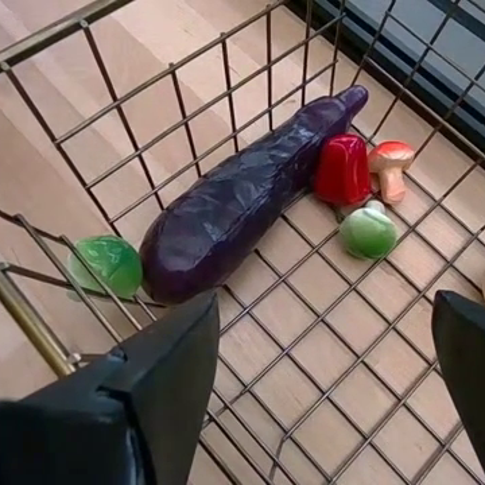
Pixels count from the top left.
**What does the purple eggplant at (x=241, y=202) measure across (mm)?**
39 mm

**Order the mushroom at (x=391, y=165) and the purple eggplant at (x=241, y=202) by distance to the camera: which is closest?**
The purple eggplant

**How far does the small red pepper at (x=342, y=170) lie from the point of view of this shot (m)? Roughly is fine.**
0.24 m

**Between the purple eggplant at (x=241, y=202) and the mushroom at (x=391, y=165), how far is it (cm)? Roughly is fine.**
10 cm

